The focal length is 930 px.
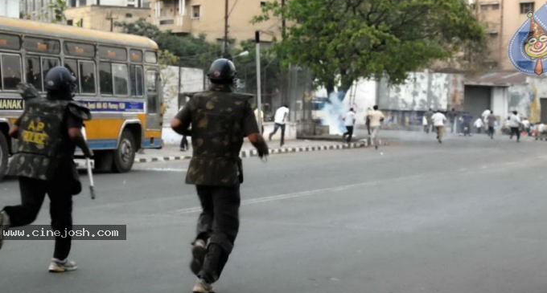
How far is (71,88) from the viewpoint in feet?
24.0

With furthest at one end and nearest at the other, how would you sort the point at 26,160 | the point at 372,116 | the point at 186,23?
the point at 186,23, the point at 372,116, the point at 26,160

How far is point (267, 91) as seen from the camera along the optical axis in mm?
41258

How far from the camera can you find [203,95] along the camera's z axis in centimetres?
660

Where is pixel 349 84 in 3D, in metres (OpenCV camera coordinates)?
(3.39, -2.77, 41.38)

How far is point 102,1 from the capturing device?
3026 inches

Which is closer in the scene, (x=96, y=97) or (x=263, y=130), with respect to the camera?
(x=96, y=97)

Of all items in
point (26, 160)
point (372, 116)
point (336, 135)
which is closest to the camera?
point (26, 160)

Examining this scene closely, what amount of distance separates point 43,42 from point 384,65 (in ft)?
71.8

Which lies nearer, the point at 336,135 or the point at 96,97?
the point at 96,97

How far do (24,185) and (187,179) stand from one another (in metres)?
1.44

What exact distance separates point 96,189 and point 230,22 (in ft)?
172

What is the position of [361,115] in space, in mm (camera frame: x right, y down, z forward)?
(6239, -2222, 65629)

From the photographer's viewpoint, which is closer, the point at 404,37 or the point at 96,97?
the point at 96,97

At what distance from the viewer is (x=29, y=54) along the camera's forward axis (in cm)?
1824

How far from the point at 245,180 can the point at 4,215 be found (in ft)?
37.3

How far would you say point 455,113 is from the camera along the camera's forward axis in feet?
216

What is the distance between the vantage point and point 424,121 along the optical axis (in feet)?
221

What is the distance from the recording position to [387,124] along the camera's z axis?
71227 mm

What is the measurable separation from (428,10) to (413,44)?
6.49ft

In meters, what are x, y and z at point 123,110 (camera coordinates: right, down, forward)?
(-3.46, -0.84, 21.44)

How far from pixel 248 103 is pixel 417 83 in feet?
210

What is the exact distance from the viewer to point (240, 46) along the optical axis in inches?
2516
